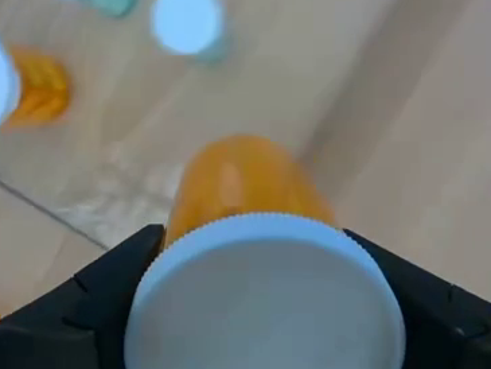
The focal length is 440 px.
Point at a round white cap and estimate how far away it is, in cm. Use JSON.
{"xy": [267, 330], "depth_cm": 6.6}
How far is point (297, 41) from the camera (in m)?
0.218
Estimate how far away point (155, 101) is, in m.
0.232
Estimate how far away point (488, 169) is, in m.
0.258
